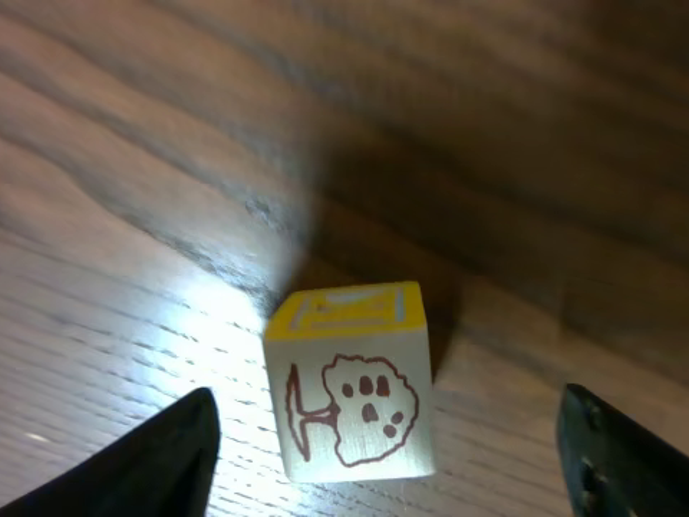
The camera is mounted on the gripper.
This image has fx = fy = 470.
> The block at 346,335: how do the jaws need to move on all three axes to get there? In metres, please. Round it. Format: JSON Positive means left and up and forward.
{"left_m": 0.01, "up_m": 0.02, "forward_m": 0.00}
